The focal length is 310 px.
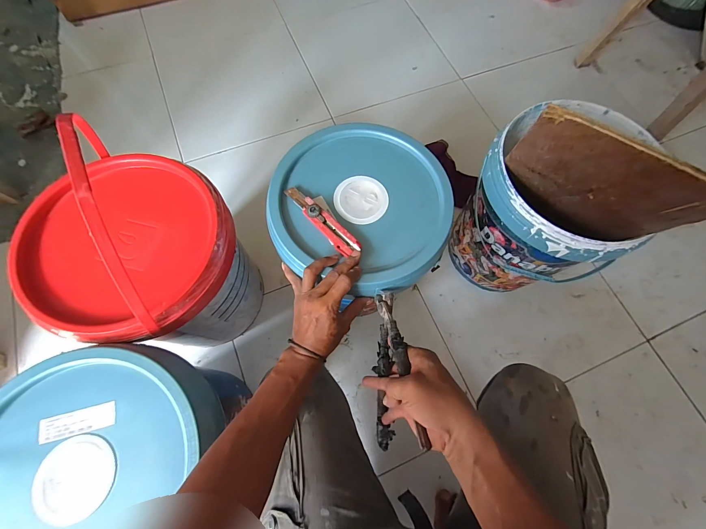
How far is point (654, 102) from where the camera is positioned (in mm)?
1006

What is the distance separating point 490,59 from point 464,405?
1.297m

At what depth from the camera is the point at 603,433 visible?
73.2 centimetres

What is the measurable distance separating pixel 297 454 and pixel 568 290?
2.638 ft

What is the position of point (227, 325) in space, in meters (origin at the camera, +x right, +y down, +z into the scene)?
(-0.273, 0.134, 0.675)

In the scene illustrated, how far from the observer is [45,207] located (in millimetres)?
492

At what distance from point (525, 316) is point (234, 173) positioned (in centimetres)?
92.7

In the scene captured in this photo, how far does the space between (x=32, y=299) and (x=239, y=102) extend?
852 millimetres

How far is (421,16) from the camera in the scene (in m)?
1.242

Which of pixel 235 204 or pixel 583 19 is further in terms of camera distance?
pixel 583 19

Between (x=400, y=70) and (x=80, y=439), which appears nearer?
(x=80, y=439)

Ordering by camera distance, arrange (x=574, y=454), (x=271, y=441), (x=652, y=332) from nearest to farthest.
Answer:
(x=271, y=441) → (x=574, y=454) → (x=652, y=332)

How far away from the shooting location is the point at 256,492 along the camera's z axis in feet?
1.051

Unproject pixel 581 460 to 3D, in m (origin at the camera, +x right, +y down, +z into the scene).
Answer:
(0.322, 0.276, 0.437)

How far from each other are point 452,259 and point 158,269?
0.694 metres

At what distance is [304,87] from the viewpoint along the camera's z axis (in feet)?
3.484

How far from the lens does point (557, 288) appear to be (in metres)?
0.840

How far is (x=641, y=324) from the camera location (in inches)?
32.00

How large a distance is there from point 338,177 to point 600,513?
61.6 cm

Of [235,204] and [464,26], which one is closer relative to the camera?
[235,204]

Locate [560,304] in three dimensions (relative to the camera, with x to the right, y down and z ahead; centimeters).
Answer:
(55.4, 10.8, 82.9)

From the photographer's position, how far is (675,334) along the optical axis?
2.620 ft

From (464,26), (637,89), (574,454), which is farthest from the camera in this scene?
(464,26)
